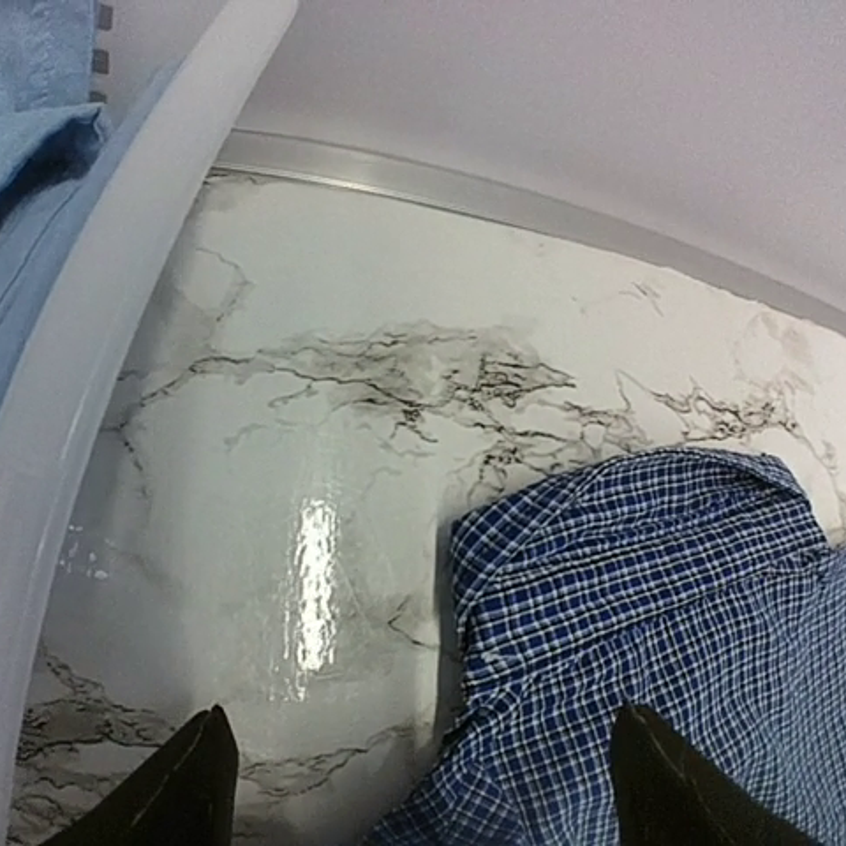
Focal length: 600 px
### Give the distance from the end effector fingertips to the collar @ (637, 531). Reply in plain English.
Distance from the fingertips to the collar @ (637, 531): 13.0 centimetres.

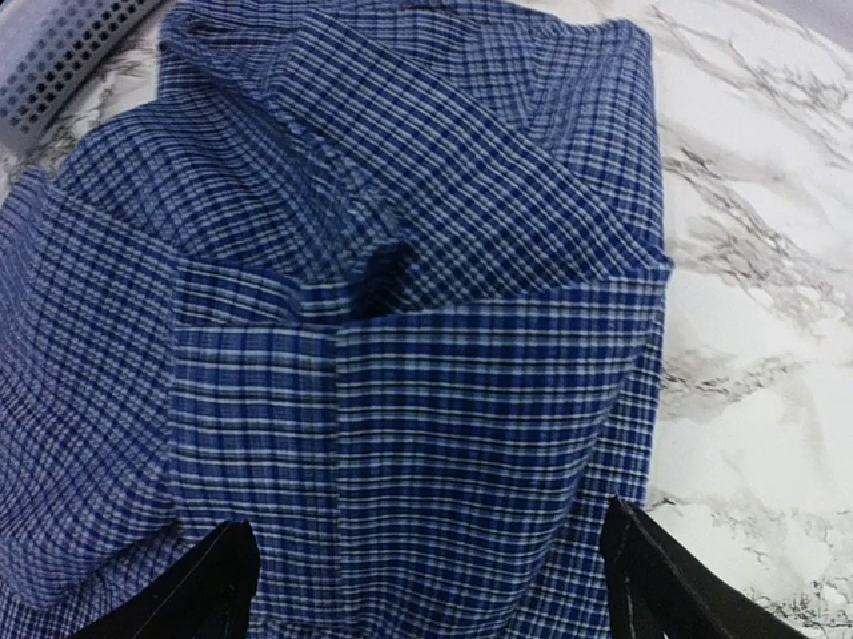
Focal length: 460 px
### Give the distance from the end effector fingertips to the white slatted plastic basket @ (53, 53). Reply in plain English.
Distance from the fingertips to the white slatted plastic basket @ (53, 53): 37.5 centimetres.

